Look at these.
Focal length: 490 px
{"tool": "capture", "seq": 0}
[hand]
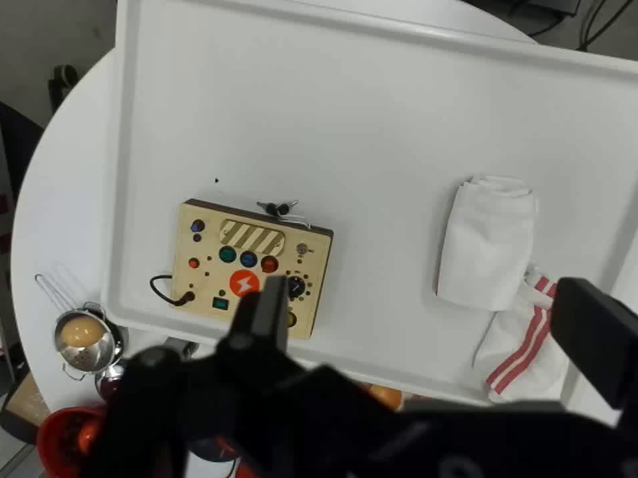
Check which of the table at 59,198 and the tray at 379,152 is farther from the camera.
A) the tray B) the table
B
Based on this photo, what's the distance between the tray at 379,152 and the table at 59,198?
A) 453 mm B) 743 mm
A
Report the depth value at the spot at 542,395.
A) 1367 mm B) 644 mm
B
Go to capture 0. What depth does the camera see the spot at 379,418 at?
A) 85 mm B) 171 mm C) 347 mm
A
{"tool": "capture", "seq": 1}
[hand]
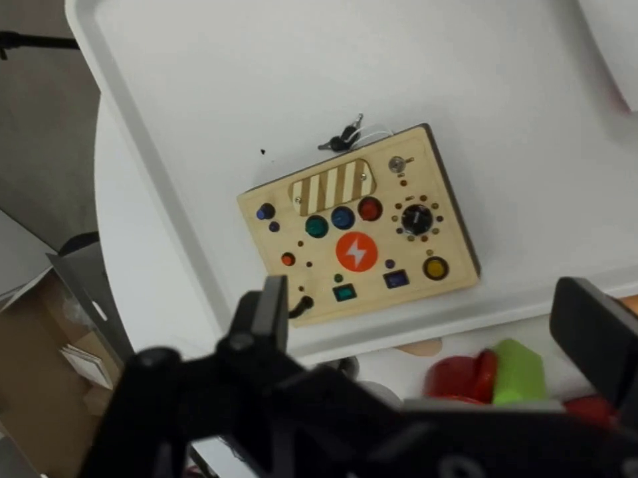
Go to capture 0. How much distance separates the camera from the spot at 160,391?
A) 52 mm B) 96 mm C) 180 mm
B
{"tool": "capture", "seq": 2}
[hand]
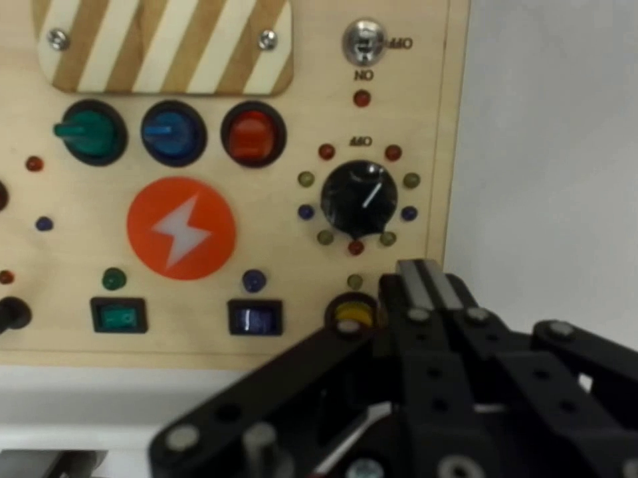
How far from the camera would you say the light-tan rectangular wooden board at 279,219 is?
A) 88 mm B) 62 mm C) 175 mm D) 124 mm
C
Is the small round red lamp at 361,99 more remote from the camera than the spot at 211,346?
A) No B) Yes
A
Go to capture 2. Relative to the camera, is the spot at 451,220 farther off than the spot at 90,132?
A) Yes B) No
A
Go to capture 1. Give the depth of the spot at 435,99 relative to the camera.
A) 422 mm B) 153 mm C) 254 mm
A
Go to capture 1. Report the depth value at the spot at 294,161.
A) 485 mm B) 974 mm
A
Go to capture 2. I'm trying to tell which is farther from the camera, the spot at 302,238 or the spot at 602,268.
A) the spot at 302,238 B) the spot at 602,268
B
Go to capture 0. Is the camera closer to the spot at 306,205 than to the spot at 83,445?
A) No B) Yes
B
